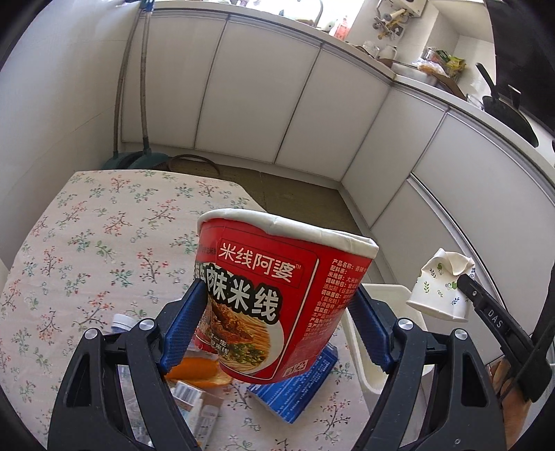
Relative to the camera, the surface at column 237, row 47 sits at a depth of 25 inches.
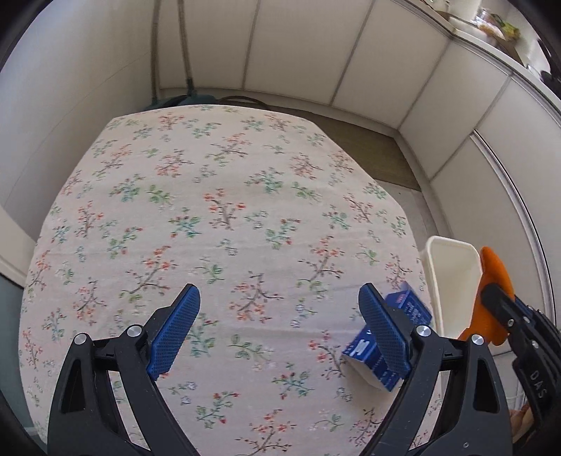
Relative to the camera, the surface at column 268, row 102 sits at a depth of 35 inches.
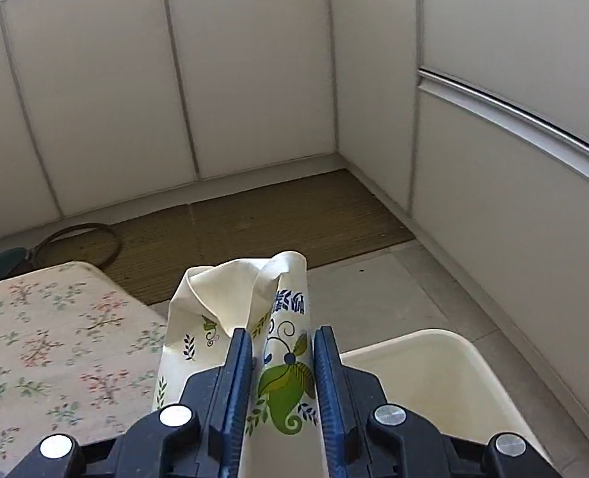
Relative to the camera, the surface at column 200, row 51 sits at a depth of 34 inches.
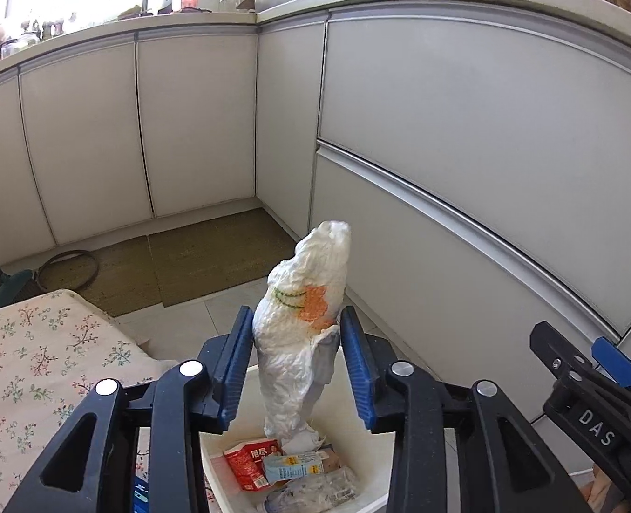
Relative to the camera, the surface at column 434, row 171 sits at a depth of 17 inches.
